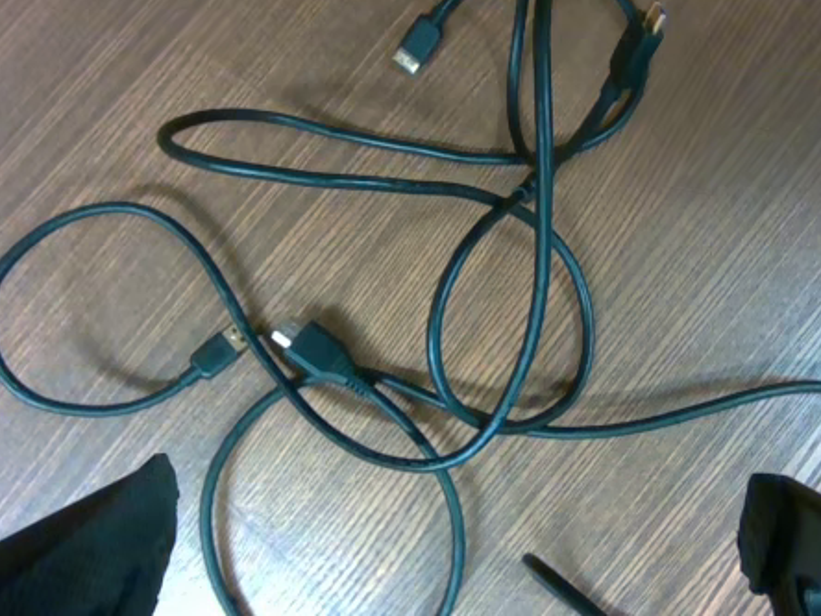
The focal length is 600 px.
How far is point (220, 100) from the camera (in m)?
0.313
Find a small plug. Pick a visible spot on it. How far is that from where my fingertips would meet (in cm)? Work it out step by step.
Where the fingertips would meet: at (466, 501), depth ≈ 9.5 cm
Small plug: at (422, 41), depth ≈ 29.9 cm
Ahead = object depth - fingertip depth = 29.9 - 9.5 = 20.4 cm
Right of the fingertips ≈ -2.2 cm
Down from the fingertips ≈ -15.5 cm
Straight-line distance = √(ahead² + right² + down²) = √(20.4² + (-2.2)² + (-15.5)²) = 25.7 cm
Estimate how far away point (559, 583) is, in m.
0.269
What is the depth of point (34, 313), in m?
0.304
